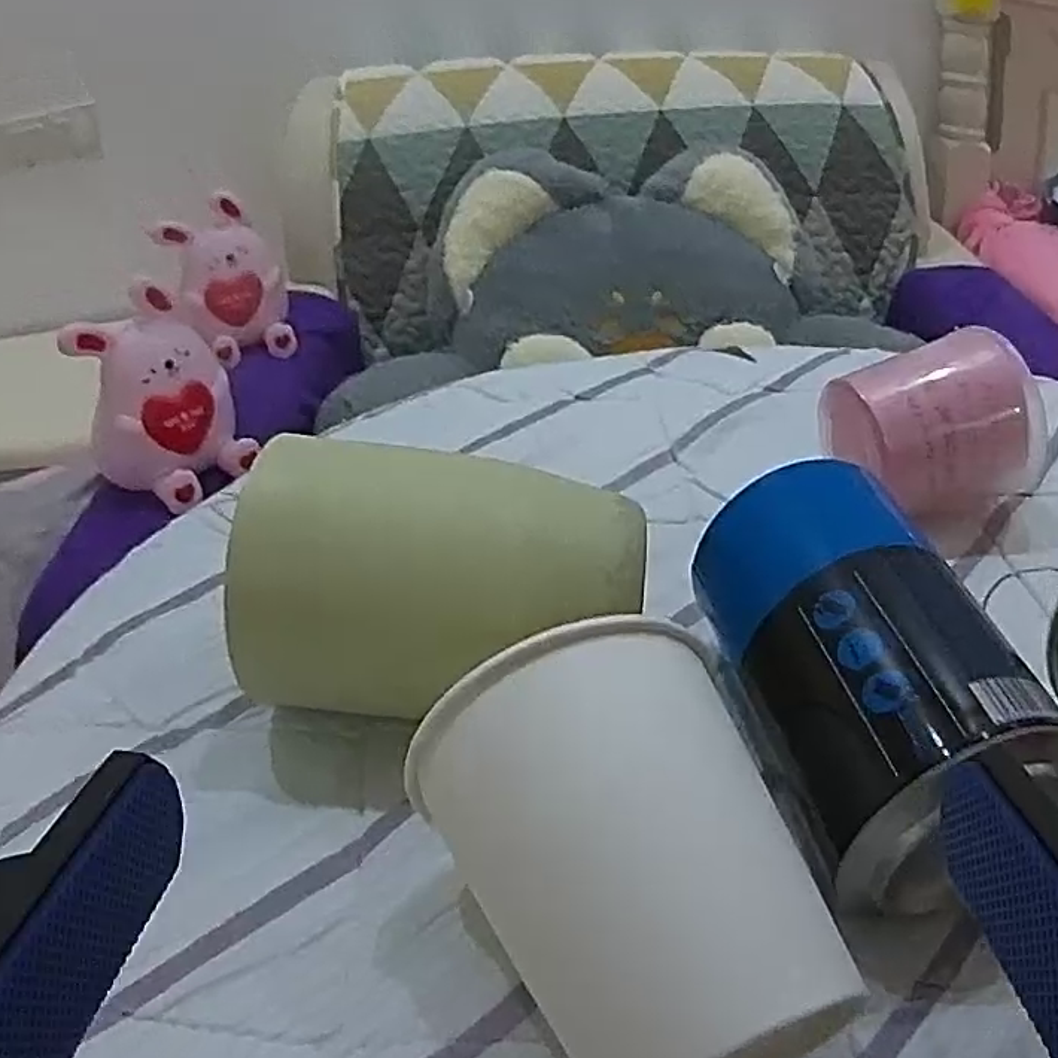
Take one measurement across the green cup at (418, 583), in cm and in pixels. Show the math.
Physical size ≈ 10.4 cm
Edges: (226, 563), (640, 607)
Apparent size = √((640 − 226)² + (607 − 563)²) = 416 px
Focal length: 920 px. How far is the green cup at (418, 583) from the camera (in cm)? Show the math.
Distance = focal length × physical size ÷ apparent size = 920 × 10.4 ÷ 416 = 23.0 cm
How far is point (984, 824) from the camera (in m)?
0.10
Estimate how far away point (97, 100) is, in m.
1.07
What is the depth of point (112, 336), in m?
0.60
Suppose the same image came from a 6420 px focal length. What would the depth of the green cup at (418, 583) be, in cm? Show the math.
Distance = focal length × physical size ÷ apparent size = 6420 × 10.4 ÷ 416 = 160.5 cm
